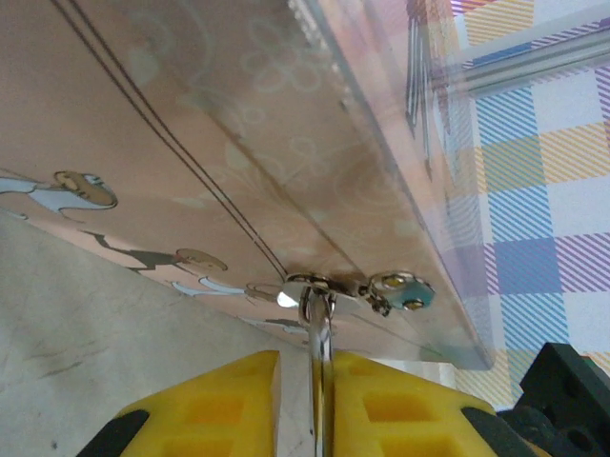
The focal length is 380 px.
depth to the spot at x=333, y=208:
61 mm
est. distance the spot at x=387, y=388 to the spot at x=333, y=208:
37 mm
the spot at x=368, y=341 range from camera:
143 mm
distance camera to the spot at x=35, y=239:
88 mm
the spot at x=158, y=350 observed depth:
115 mm
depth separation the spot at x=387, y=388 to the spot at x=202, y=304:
63 mm
